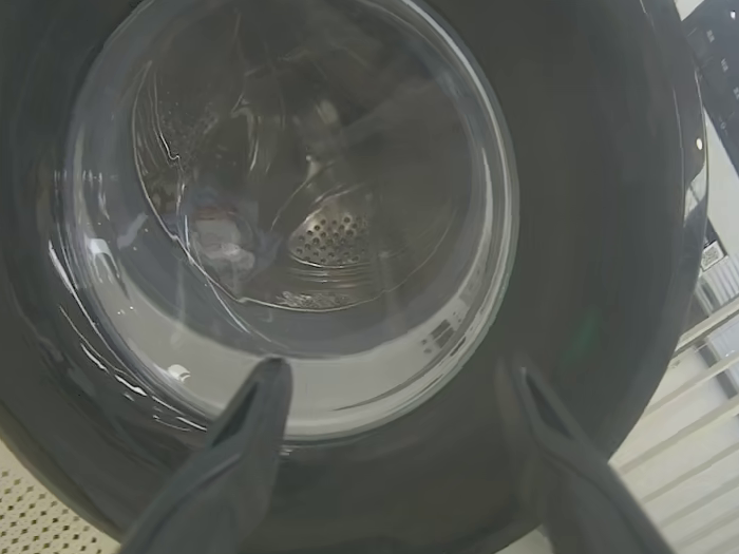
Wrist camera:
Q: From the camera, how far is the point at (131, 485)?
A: 0.336 metres.
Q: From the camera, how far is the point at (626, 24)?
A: 0.231 metres.
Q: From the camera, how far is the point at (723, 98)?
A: 0.365 metres.
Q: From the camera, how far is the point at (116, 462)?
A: 0.344 metres.
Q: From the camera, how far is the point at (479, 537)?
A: 0.287 metres.
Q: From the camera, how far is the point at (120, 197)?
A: 0.396 metres.
